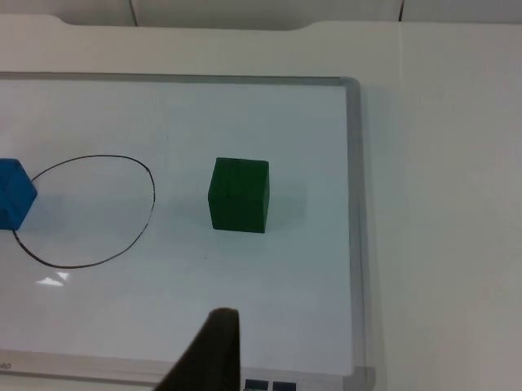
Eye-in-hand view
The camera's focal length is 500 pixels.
Q1. With the camera looking straight north, which compass direction, east or west, leads from the green cube at (240,183) toward the black circle at (31,254)?
A1. West

Q2. Drawing a vertical line through the drawn circle at (99,195), how many of the green cube at (240,183) and the drawn circle at (99,195) lie strictly to its right in the picture: one or none?
A2. One

Q3. Turn the photo upside down with a half-turn. Is the drawn circle at (99,195) then to the left or right of the blue cube at (19,193)?
A3. Left

Q4. Hit the blue cube at (19,193) from its left side, as seen in the image: would it move toward the picture's middle?
A4. Yes

Q5. If objects in the photo were listed from top to bottom, which of the black circle at (31,254) or the drawn circle at (99,195) would come later?
A5. The black circle

